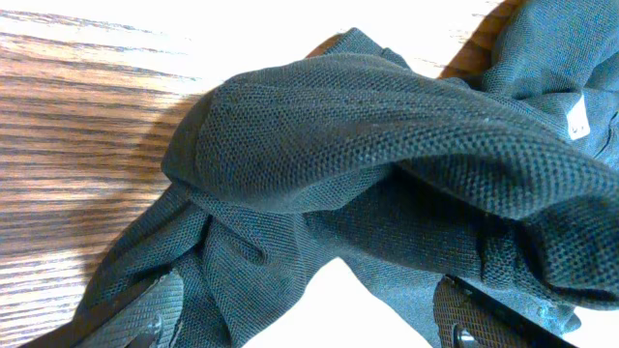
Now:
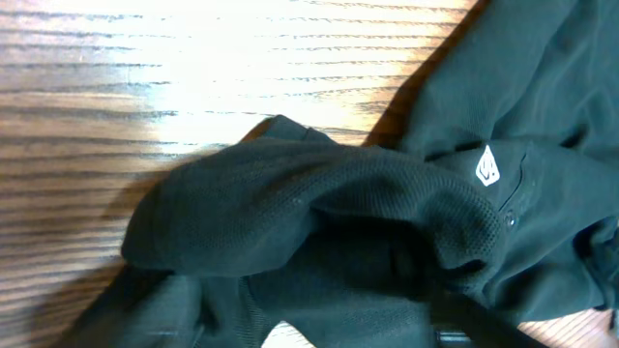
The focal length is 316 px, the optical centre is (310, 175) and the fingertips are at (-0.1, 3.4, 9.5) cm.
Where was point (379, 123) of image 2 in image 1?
[458, 56]
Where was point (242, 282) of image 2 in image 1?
[296, 214]
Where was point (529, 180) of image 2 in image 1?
[617, 142]
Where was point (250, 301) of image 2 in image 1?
[304, 235]
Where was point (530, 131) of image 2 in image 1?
out of view
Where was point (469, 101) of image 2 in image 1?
[571, 36]
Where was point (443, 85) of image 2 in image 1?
[545, 12]
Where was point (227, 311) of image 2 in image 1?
[276, 243]
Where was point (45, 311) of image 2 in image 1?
[95, 217]
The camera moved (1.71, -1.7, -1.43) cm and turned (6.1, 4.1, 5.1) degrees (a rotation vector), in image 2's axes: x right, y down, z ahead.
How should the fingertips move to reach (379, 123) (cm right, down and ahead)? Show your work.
Match in image 1: (458, 56)
Lens distortion: small
With the camera's turn undone = (458, 56) rotated by (-6.1, -4.1, -5.1) degrees = (418, 85)
Parallax in x = 418 - 379 = 39 px
Pixels from centre = 418 - 310 = 108 px
Depth = (focal length · move right - pixels from centre · move ahead) / parallax = (316 · 1.71 - 108 · (-1.43)) / 39 = (540.36 - (-154.44)) / 39 = 694.8 / 39 = 17.8 cm
Right of the camera = (x - centre x) · depth / focal length = (379 - 310) · 17.8 / 316 = 3.9 cm
Down from the camera = (y - centre y) · depth / focal length = (123 - 175) · 17.8 / 316 = -2.9 cm
Offset = (right, down, depth) - fingertips = (3.9, -2.9, 17.8) - (-0.1, 3.4, 9.5) = (4.0, -6.3, 8.3) cm
Between the fingers? no
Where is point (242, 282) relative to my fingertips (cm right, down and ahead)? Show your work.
Match in image 1: (296, 214)
Lens distortion: small
With the camera's turn undone = (296, 214) rotated by (-6.1, -4.1, -5.1) degrees = (278, 251)
Parallax in x = 278 - 242 = 36 px
Pixels from centre = 278 - 310 = -32 px
Depth = (focal length · move right - pixels from centre · move ahead) / parallax = (316 · 1.71 - (-32) · (-1.43)) / 36 = (540.36 - 45.76) / 36 = 494.6 / 36 = 13.7 cm
Right of the camera = (x - centre x) · depth / focal length = (242 - 310) · 13.7 / 316 = -2.9 cm
Down from the camera = (y - centre y) · depth / focal length = (282 - 175) · 13.7 / 316 = 4.6 cm
Offset = (right, down, depth) - fingertips = (-2.9, 4.6, 13.7) - (-0.1, 3.4, 9.5) = (-2.8, 1.2, 4.2) cm
Between the fingers? no
